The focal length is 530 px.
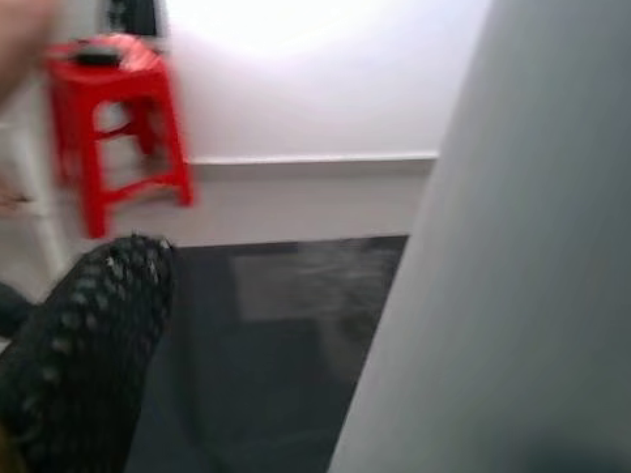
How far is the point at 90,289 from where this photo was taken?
7.3cm

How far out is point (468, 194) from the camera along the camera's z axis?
0.064 meters

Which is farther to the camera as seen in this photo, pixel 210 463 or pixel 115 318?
pixel 210 463

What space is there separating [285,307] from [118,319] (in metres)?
0.255

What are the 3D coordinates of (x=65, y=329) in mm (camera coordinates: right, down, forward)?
(-34, 13, 69)

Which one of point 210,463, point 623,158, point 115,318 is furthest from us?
point 210,463

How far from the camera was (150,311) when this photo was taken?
8.4cm

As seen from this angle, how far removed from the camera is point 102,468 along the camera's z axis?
7.0cm

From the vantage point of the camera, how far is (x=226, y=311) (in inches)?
12.58

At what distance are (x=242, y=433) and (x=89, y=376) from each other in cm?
20.4

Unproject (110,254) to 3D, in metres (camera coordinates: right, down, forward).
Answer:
(-0.032, 0.003, 0.081)

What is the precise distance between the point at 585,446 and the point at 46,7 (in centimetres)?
106.4

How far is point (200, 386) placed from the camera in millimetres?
276

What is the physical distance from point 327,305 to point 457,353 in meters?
0.268

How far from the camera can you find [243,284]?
1.115 ft

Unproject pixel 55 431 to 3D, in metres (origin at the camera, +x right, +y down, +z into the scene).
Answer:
(-0.033, 0.025, 0.064)

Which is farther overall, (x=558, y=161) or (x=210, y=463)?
(x=210, y=463)

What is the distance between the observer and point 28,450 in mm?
61

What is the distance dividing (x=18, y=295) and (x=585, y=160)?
0.207m

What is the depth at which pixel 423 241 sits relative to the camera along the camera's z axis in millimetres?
72

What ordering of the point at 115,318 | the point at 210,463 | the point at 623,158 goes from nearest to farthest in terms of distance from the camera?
the point at 623,158, the point at 115,318, the point at 210,463

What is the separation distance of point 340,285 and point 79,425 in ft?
0.935

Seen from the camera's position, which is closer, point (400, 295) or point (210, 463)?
point (400, 295)
